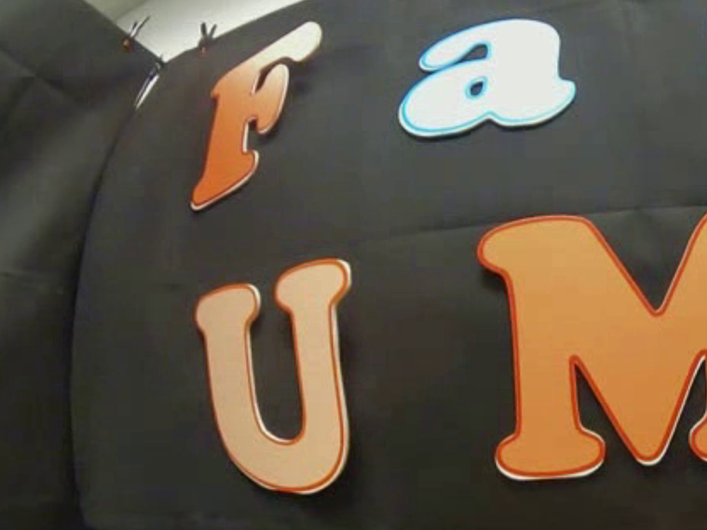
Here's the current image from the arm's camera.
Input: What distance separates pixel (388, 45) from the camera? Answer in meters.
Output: 0.786m
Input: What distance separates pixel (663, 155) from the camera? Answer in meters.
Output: 0.547m
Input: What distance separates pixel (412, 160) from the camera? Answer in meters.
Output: 0.690m
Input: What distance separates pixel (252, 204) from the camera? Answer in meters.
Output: 0.814m
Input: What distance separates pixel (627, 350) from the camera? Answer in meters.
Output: 0.502m
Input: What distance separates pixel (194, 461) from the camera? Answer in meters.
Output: 0.782m
